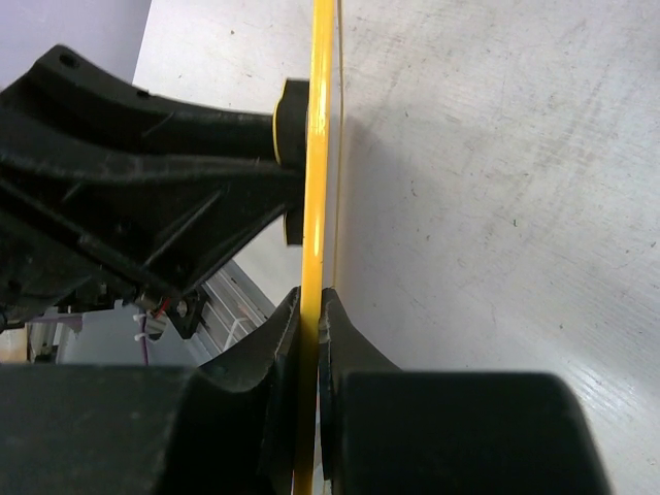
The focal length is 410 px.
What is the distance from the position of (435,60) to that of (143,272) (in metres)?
0.229

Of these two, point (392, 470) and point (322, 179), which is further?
point (322, 179)

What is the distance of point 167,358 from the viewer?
531mm

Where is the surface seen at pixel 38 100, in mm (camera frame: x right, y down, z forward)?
(-123, -65, 168)

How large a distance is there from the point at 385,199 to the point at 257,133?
0.449 ft

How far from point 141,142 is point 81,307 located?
329 millimetres

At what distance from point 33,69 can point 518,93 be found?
0.244 metres

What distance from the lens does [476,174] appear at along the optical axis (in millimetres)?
250

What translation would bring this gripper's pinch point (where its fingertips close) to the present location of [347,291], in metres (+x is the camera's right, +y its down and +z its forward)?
(0.019, 0.013, 0.171)

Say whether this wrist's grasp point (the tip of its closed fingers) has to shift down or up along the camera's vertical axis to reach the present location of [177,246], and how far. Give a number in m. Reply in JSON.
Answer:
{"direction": "up", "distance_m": 0.019}

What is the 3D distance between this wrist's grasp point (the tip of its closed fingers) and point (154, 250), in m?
0.075

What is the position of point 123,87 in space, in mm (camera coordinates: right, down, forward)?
(-95, -76, 183)

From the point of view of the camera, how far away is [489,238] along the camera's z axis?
0.244m

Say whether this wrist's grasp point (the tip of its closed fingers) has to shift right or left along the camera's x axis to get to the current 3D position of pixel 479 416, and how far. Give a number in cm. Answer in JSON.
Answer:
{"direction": "right", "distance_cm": 1.8}

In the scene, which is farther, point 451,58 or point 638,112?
point 451,58

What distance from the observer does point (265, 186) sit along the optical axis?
0.527 ft

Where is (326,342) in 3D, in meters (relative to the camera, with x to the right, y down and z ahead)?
(-0.001, 0.021, 0.097)

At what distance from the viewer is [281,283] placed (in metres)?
0.376

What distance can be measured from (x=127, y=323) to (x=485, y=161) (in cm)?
57.9

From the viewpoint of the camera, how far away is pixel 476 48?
0.828 feet

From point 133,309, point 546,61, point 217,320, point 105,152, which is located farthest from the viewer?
point 133,309

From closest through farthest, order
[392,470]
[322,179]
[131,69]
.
[392,470], [322,179], [131,69]

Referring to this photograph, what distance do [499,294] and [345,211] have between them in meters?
0.135

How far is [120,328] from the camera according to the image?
640mm

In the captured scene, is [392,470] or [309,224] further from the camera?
[309,224]

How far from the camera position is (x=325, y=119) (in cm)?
11.2

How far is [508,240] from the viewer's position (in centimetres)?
23.6
